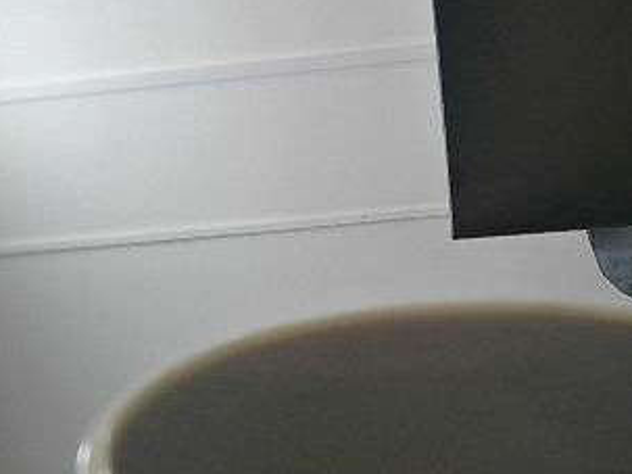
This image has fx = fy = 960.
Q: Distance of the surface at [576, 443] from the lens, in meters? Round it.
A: 0.14 m
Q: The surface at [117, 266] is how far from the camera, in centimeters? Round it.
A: 277 cm
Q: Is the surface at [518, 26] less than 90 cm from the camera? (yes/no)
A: Yes
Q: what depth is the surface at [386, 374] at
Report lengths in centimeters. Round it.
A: 14 cm
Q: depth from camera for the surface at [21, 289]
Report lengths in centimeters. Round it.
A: 282 cm
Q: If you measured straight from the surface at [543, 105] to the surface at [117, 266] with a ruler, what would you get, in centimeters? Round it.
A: 222 cm
